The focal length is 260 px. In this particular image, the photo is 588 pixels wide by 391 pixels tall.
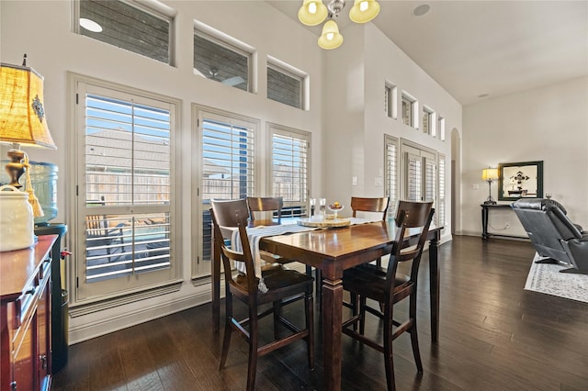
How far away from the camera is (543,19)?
3.52m

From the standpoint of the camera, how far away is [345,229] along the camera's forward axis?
6.40 ft

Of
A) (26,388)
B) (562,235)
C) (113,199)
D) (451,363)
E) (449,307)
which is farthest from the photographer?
(562,235)

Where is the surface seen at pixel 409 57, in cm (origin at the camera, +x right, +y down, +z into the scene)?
(204, -245, 453)

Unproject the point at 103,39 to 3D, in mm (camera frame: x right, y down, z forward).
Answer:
(-1603, -1317, 2154)

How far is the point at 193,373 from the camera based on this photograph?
1.62 m

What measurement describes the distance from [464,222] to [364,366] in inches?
260

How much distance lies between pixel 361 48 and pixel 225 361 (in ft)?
12.7

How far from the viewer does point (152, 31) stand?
8.03 ft

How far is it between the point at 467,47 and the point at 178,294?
216 inches

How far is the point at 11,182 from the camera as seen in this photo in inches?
47.1

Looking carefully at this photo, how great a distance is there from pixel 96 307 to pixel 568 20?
645 centimetres

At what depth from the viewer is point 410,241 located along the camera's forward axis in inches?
64.6

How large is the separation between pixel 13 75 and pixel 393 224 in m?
2.57

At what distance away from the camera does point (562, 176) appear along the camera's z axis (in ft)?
18.3

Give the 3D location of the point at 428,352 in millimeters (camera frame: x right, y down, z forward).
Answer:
(953, 1116, 1814)

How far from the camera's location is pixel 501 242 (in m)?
5.76

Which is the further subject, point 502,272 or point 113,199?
point 502,272

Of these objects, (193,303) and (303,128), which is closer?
(193,303)

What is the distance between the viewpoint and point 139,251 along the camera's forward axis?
2236 millimetres

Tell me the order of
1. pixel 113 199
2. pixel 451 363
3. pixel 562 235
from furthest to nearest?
1. pixel 562 235
2. pixel 113 199
3. pixel 451 363

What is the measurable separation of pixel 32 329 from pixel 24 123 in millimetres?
868

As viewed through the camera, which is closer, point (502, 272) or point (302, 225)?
point (302, 225)
